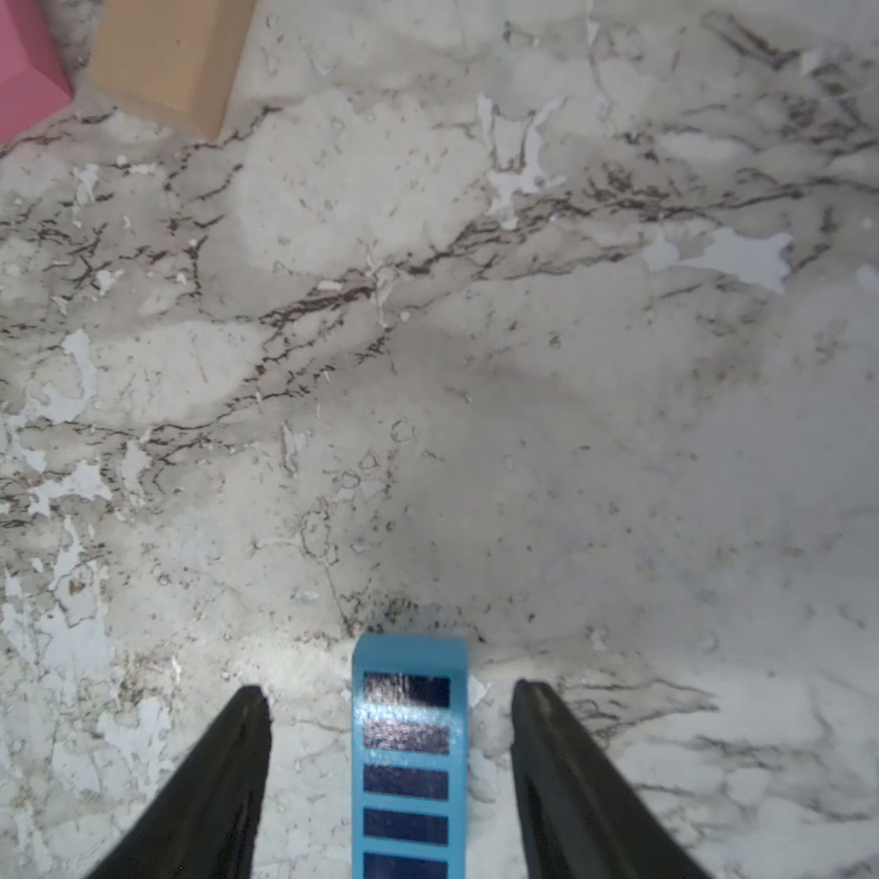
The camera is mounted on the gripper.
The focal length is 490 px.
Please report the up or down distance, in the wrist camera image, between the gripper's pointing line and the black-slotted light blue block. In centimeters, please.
2.6 centimeters down
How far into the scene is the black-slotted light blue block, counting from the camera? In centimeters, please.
About 11.5 centimeters
